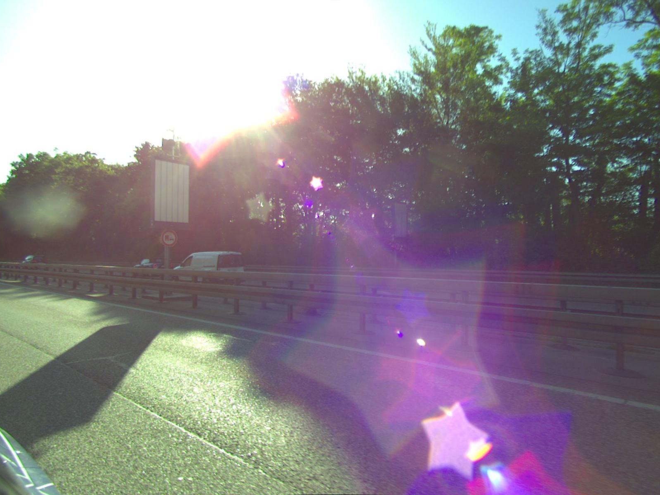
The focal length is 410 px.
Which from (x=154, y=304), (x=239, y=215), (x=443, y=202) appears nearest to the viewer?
(x=154, y=304)

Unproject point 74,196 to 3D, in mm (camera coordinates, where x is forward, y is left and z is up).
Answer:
(54033, 33144, 6458)

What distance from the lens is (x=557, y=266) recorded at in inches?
843

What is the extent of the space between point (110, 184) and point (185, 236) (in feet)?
62.3

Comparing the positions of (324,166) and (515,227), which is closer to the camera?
(515,227)

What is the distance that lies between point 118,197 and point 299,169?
3678cm

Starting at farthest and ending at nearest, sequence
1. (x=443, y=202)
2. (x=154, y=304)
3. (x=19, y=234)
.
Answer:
(x=19, y=234) → (x=443, y=202) → (x=154, y=304)

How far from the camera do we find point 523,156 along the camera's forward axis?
20172 millimetres

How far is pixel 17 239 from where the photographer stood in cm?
8049

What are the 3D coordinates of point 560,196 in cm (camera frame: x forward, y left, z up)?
(2017, -1143, 247)

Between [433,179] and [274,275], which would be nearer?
[274,275]

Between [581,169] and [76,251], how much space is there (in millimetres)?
63727

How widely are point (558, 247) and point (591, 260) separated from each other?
5.40 ft

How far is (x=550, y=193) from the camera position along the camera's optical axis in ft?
66.6

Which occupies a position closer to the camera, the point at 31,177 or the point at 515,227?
the point at 515,227

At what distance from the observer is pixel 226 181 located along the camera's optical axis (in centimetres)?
3135

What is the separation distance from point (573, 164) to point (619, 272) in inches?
220

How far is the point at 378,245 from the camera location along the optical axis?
26876 mm

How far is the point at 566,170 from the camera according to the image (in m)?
19.4

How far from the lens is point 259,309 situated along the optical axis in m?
12.0

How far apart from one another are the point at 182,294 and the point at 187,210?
4354mm

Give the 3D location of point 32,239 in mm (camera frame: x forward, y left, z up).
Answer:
(75540, 53819, 1354)

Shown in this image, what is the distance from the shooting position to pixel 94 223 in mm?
54010
